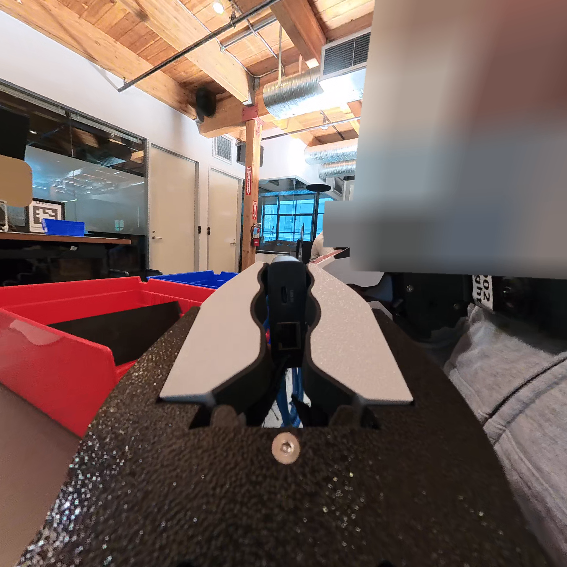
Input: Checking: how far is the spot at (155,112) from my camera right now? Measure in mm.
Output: about 3768 millimeters
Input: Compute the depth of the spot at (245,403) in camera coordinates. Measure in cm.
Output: about 7.3 centimeters
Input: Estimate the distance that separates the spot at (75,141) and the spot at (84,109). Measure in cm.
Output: about 42.2 centimeters
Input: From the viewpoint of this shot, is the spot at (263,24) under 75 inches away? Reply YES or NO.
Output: NO
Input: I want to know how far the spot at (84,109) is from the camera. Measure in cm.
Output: about 305.6 centimeters
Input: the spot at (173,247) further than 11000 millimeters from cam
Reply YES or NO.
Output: NO
